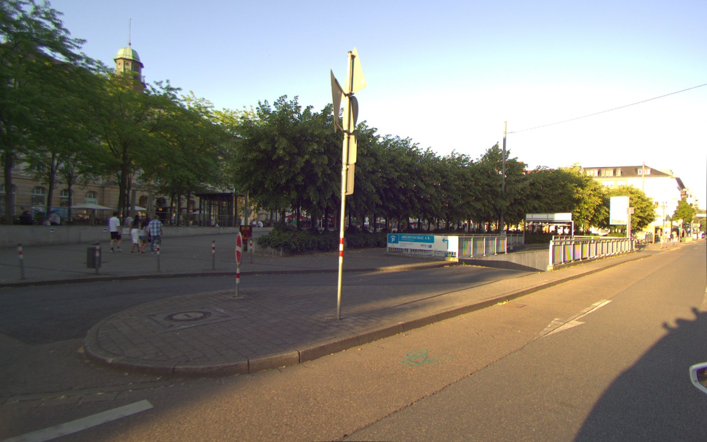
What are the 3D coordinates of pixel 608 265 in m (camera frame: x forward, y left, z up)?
(16.10, -11.21, -1.79)

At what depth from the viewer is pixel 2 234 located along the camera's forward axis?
58.9 ft

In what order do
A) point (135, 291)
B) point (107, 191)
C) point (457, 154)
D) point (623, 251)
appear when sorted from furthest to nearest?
point (107, 191), point (457, 154), point (623, 251), point (135, 291)

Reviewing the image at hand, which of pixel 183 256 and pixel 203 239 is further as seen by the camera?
pixel 203 239

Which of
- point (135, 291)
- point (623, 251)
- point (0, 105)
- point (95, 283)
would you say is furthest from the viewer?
point (623, 251)

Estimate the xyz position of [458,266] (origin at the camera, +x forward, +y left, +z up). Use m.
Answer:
(14.23, -4.01, -1.62)

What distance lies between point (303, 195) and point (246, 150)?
10.3 ft

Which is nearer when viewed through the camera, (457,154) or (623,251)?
(623,251)

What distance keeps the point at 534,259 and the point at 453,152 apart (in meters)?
11.7

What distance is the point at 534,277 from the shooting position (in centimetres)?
1082

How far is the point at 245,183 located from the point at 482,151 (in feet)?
83.9

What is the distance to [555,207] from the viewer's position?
36.7 meters

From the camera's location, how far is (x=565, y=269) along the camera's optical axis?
1333 cm

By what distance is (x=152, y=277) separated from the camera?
34.5ft

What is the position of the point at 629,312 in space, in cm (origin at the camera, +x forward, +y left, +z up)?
(695, -524, -163)

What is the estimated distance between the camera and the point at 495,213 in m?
32.5

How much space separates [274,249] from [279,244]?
0.33 meters

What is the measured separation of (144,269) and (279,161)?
7172 mm

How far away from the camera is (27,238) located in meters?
18.9

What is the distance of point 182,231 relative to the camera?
93.2ft

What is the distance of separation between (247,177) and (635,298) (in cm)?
1420

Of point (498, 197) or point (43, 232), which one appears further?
point (498, 197)

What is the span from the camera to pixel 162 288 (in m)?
8.61
